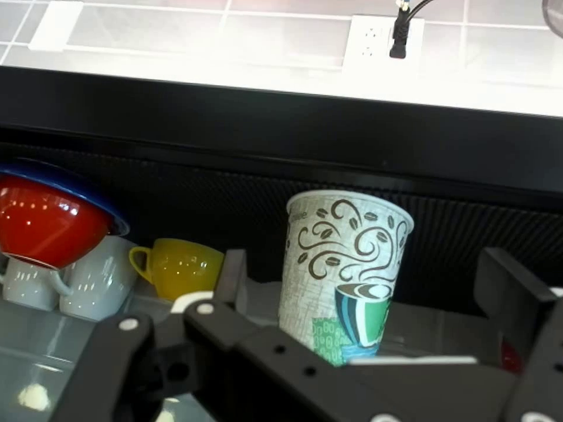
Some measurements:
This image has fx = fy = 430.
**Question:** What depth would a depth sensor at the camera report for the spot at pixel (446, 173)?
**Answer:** 9.0 in.

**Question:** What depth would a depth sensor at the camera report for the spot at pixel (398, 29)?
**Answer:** 26.3 in.

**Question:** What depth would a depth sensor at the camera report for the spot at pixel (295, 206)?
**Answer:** 11.1 in.

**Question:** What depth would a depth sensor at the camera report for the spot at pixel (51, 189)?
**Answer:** 13.0 in.

